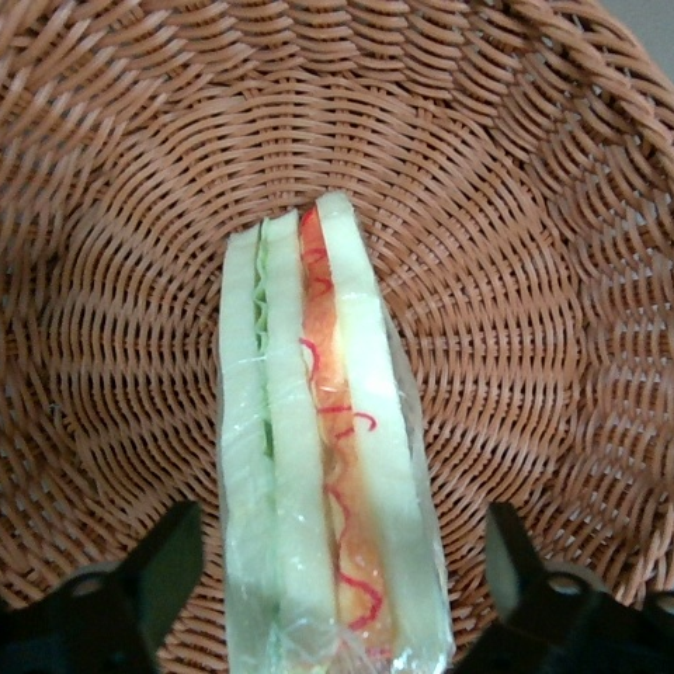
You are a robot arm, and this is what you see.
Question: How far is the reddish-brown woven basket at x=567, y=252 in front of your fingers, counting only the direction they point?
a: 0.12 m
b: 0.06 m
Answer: b

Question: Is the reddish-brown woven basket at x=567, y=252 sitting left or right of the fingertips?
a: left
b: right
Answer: b

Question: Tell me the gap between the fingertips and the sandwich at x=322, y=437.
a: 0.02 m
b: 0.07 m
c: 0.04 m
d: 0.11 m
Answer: c

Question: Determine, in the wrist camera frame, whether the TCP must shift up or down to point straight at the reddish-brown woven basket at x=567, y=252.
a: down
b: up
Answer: b

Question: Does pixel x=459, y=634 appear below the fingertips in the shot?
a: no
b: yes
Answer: b

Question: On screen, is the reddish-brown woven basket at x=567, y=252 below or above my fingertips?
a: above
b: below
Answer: a

